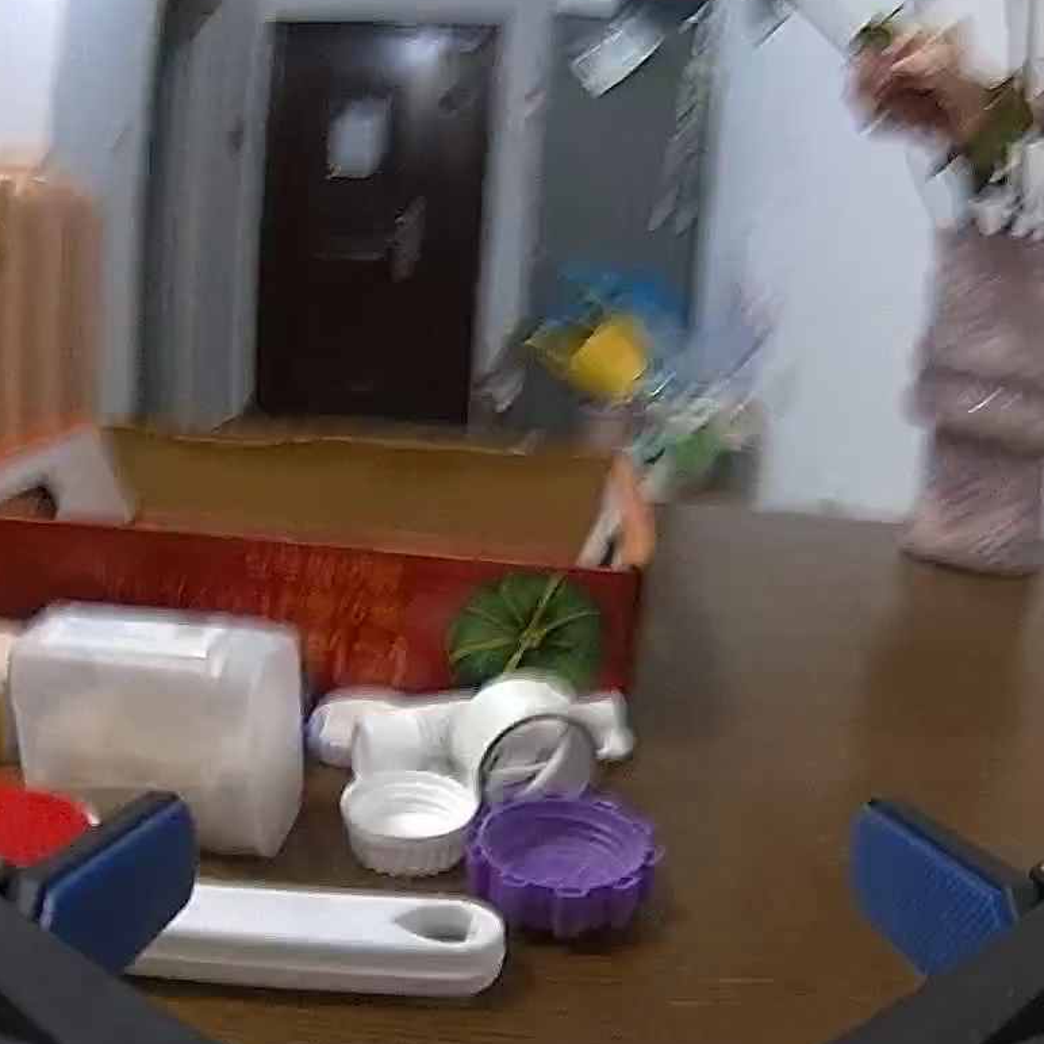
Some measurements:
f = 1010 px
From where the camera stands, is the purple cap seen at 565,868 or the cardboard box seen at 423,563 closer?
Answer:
purple cap
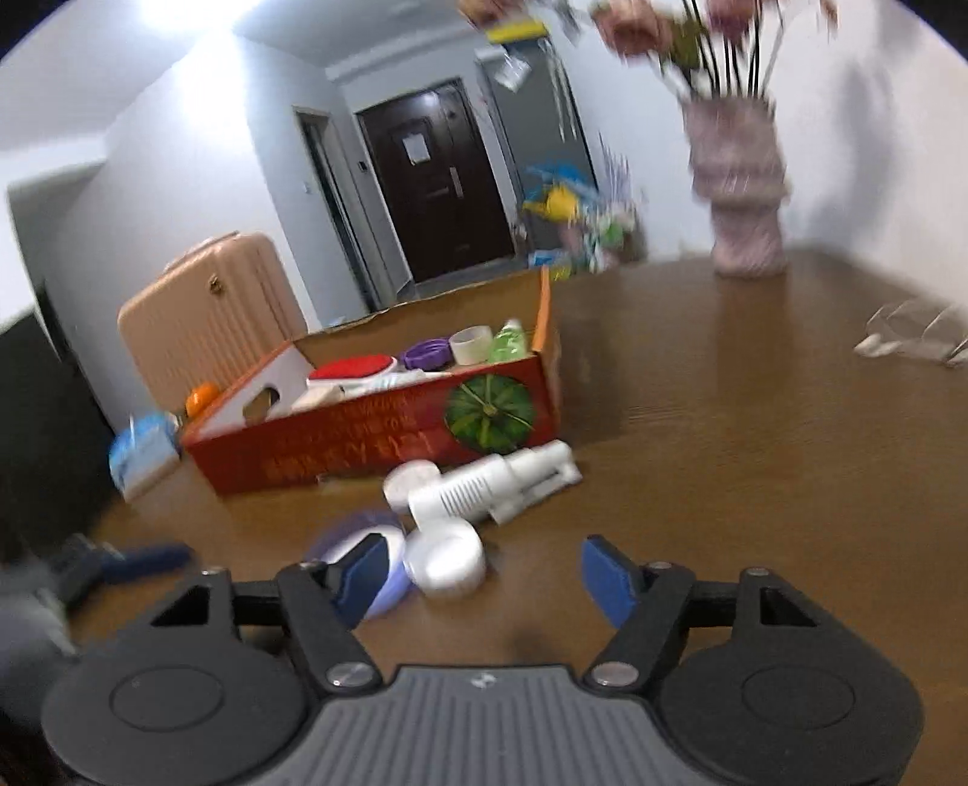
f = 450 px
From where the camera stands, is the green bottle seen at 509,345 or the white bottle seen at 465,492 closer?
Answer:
white bottle
